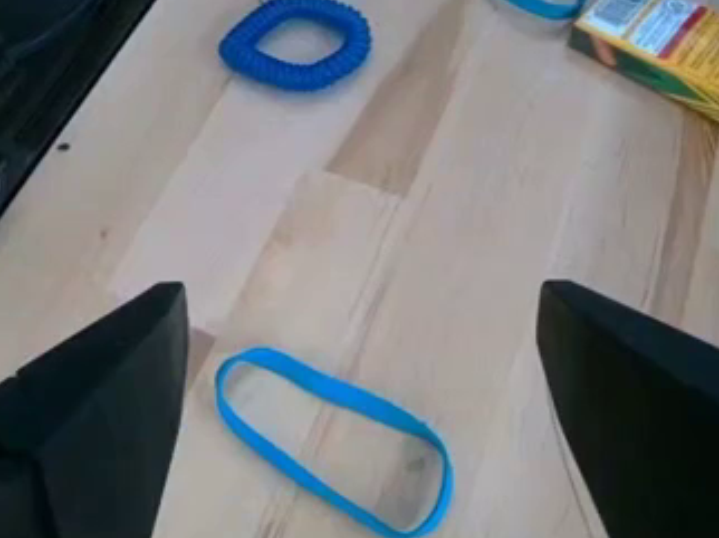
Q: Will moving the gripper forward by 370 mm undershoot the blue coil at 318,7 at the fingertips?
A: no
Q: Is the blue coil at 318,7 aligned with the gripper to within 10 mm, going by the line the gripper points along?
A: no
